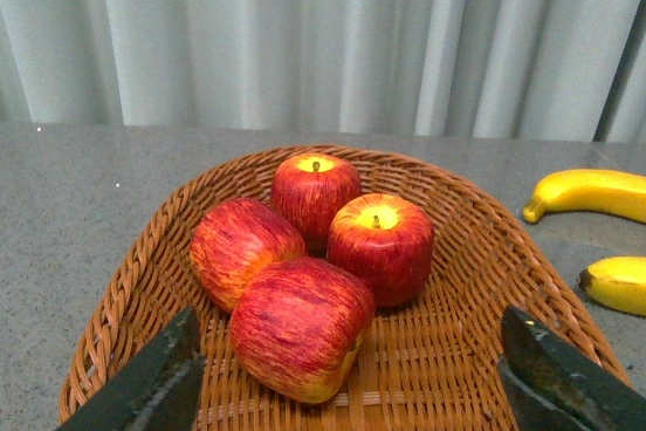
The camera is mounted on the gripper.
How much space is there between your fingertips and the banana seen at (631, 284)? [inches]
11.9 inches
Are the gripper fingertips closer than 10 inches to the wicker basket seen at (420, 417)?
yep
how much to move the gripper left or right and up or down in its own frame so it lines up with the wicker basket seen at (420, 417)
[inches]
right 2.1 inches, down 5.5 inches
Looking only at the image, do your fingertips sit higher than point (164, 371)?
yep
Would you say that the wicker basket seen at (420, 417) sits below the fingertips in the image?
yep
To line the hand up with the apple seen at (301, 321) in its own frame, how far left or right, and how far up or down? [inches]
left 0.3 inches, down 3.2 inches
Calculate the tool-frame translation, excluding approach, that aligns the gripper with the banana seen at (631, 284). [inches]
right 8.5 inches, down 5.0 inches
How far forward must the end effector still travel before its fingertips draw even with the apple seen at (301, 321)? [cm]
8.5 centimeters
